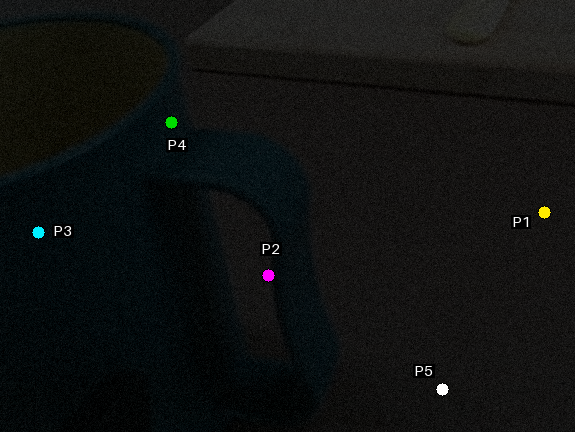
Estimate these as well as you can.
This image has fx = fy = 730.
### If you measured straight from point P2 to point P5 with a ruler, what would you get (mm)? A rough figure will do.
73 millimeters.

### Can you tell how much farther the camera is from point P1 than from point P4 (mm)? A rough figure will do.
94 millimeters.

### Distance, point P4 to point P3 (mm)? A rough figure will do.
33 millimeters.

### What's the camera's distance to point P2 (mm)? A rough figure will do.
245 millimeters.

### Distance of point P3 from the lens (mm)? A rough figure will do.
136 millimeters.

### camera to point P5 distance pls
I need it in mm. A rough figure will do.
196 millimeters.

